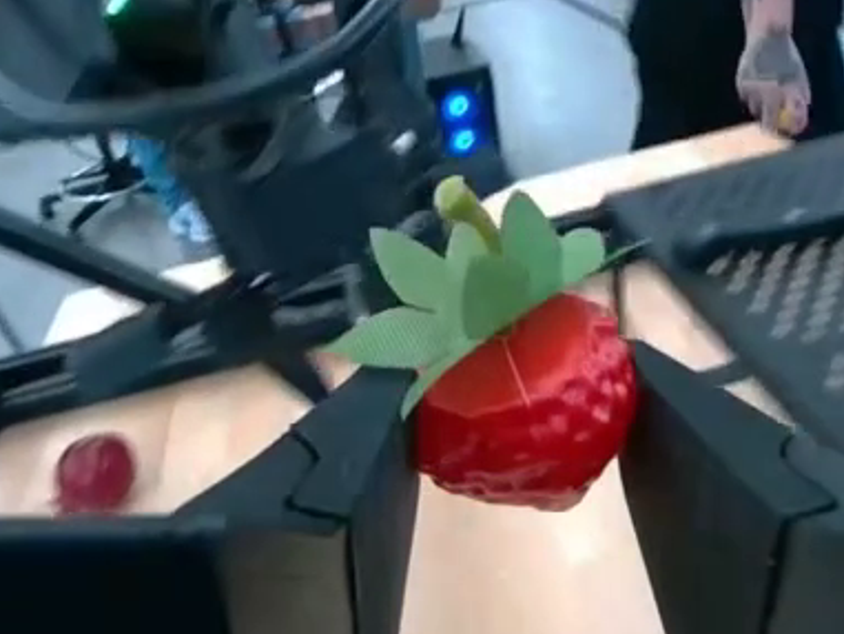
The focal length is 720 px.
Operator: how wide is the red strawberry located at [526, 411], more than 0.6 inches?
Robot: yes
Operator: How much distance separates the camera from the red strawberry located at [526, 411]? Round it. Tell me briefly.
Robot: About 3 inches.
